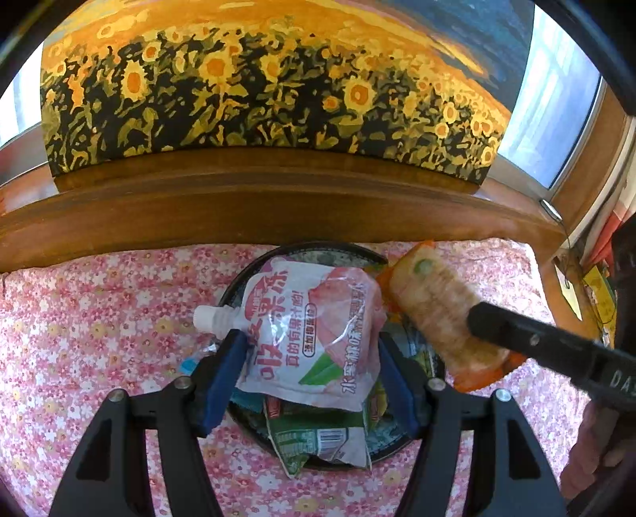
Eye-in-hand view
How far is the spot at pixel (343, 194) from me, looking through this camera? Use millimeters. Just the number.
177
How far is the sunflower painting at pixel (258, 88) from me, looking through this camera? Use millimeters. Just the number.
135
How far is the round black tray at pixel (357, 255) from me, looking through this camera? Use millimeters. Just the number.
210
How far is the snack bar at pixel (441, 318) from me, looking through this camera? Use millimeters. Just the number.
118
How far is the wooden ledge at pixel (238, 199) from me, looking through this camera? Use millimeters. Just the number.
159
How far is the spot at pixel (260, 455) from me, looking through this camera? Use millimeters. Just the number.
115
